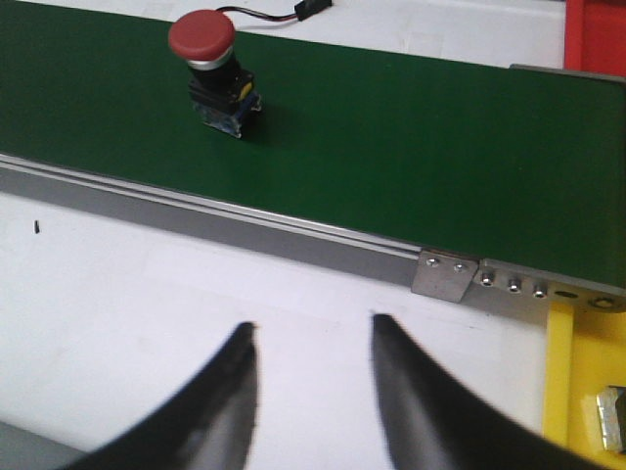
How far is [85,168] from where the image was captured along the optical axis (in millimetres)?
328

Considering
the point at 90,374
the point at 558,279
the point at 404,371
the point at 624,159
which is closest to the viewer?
the point at 404,371

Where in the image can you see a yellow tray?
(587, 383)

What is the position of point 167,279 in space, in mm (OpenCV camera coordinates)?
(-106, 42, 362)

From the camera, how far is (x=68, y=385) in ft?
1.084

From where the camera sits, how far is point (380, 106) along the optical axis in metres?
0.332

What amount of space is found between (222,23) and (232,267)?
173mm

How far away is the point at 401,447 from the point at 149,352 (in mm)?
305

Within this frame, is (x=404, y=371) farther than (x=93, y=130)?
No

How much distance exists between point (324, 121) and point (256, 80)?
64mm

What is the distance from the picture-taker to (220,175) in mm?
316

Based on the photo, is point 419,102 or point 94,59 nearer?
point 419,102

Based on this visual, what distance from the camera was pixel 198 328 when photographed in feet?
1.120

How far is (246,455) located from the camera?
6.5cm

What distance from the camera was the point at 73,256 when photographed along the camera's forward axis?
379mm

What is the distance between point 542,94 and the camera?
326 millimetres

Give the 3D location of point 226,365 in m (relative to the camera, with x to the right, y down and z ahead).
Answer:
(-0.015, 0.026, 0.089)

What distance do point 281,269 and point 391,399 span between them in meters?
0.283
